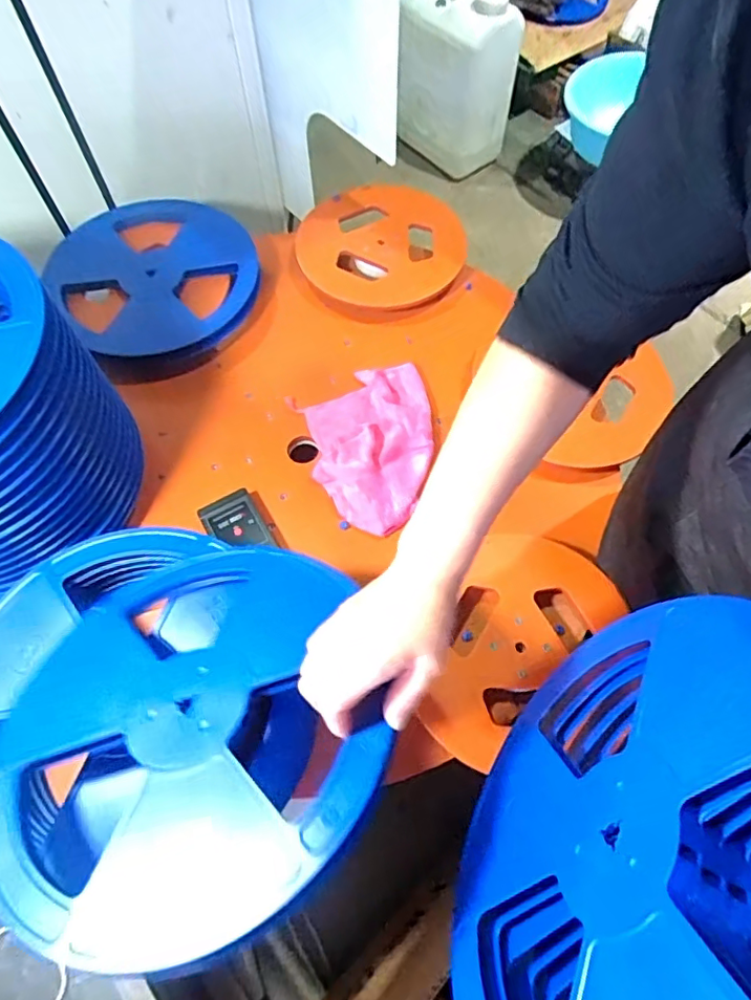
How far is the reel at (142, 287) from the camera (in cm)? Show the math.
Opposite edges: (41, 279), (260, 279)
Physical span ≈ 35.2 cm
Span in pixels = 260 - 41 = 219 px
Focal length ≈ 590 px
Depth = focal length · physical span / span in pixels = 590 · 35.2 / 219 = 94.8 cm
